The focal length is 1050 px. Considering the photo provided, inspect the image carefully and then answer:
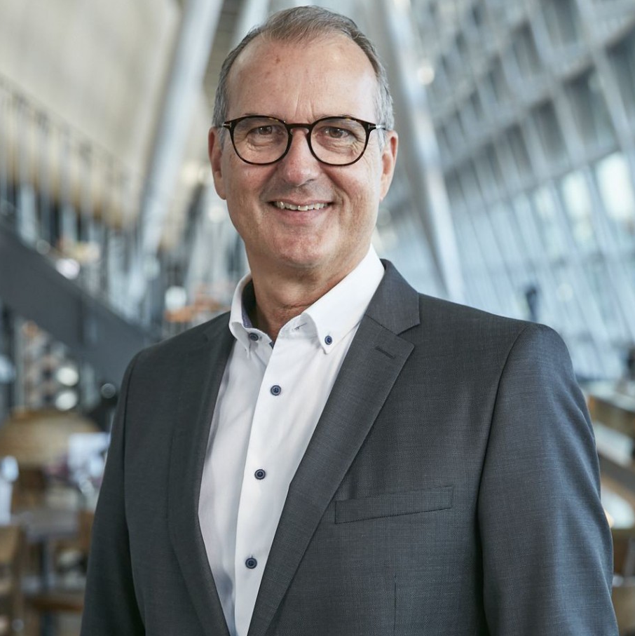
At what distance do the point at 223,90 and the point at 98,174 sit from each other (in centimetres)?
1679

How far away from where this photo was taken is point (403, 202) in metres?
29.3

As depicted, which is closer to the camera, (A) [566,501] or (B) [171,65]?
(A) [566,501]

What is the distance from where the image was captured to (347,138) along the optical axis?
141cm

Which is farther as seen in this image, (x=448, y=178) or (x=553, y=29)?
(x=448, y=178)

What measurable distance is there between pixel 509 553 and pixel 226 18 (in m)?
36.1

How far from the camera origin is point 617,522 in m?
5.84

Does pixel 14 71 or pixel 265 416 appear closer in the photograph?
pixel 265 416

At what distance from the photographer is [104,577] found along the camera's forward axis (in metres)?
1.63

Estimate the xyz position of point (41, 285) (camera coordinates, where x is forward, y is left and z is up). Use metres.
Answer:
(7.81, 2.08, 0.25)

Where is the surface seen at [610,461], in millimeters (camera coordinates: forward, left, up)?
(7513, -2089, -1017)

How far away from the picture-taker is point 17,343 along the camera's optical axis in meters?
15.2

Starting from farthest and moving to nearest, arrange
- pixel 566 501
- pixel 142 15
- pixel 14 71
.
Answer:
pixel 142 15
pixel 14 71
pixel 566 501

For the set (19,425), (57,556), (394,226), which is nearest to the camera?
(19,425)

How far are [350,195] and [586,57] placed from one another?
10997mm

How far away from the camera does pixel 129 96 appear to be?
18.0 meters

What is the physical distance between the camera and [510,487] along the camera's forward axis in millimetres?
1259

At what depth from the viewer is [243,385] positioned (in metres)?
1.56

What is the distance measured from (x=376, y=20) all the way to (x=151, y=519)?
9.86 metres

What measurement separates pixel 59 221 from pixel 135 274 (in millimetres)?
6784

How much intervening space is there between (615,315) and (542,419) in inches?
498

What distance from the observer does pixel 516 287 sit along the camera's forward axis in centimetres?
1905

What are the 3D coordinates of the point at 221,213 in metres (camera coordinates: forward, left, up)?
(21.43, 1.98, 2.15)
